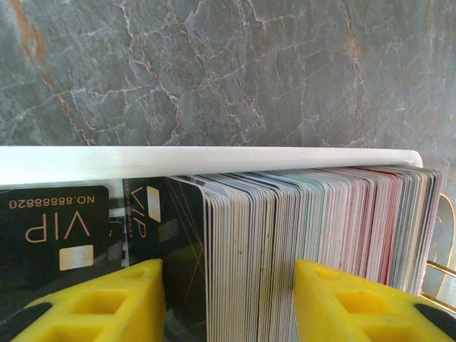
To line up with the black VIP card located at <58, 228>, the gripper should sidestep left.
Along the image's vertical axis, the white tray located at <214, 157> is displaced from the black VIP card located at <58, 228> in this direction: up.
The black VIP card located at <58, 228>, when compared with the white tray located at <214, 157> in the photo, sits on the left.
